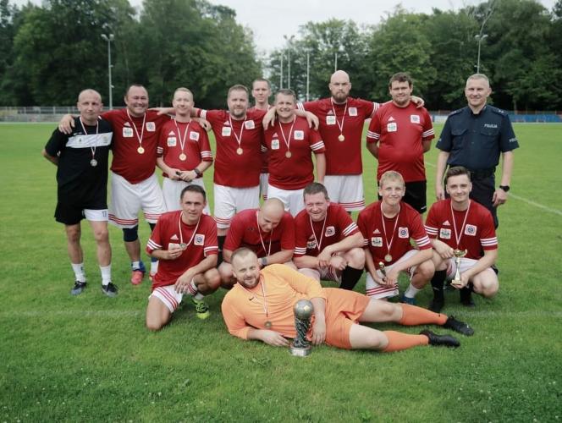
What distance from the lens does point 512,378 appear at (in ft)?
11.6

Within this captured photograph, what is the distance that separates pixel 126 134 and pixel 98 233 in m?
1.21

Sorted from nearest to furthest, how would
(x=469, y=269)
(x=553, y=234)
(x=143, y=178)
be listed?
(x=469, y=269) < (x=143, y=178) < (x=553, y=234)

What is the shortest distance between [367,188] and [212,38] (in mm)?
56471

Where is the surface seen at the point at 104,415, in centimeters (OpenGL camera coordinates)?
(-112, -130, -316)

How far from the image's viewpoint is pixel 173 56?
6050 centimetres

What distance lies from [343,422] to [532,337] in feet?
6.83

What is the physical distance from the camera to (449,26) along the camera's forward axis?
68.3 metres

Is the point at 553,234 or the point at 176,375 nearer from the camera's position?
the point at 176,375

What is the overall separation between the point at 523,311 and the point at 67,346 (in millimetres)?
4207

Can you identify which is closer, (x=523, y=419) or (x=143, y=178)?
(x=523, y=419)

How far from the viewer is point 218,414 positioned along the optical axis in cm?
316

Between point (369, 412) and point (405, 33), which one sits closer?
point (369, 412)

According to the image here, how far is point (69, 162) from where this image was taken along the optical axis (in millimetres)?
5320

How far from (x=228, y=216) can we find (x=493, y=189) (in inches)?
121

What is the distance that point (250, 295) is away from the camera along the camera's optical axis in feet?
13.6

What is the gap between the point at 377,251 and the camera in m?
5.05

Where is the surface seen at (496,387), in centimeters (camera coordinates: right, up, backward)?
(149, -121, -343)

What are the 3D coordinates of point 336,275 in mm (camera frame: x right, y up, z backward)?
(579, -668, -5188)

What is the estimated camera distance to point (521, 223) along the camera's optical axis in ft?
28.1

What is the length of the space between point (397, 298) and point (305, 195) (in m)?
1.62

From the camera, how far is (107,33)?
62469 millimetres

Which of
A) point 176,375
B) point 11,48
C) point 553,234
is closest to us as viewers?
point 176,375
